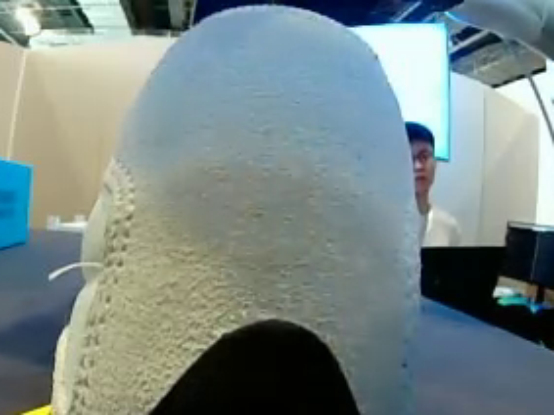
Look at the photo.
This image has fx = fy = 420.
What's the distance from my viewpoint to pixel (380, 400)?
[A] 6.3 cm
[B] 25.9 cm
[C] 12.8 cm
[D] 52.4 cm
A
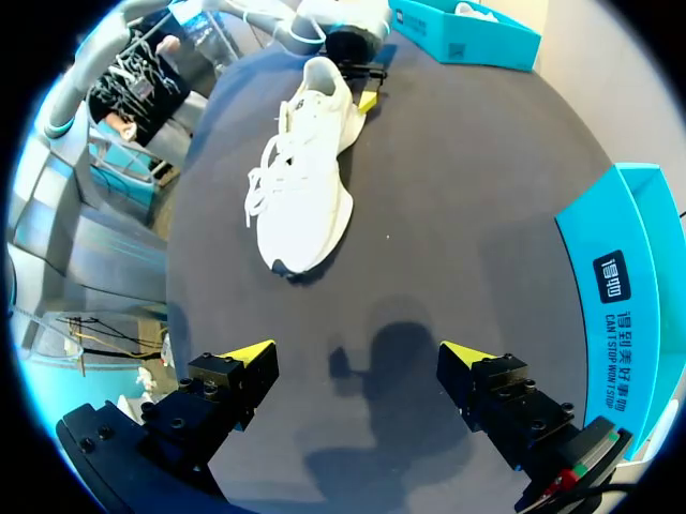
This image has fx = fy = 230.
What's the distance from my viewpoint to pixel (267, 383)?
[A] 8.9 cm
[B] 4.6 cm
A
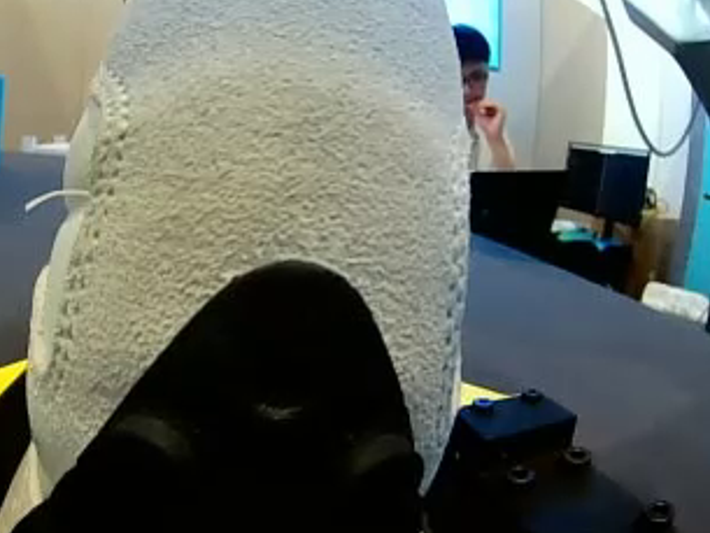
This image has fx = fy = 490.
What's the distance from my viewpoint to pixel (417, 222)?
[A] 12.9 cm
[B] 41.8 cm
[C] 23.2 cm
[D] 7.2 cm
D
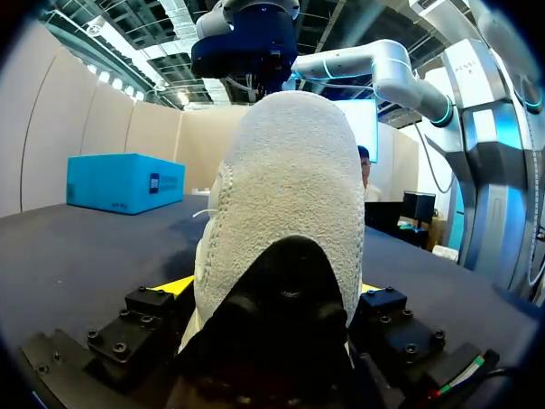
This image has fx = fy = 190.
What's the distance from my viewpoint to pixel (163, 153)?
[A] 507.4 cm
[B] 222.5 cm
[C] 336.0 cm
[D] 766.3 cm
B
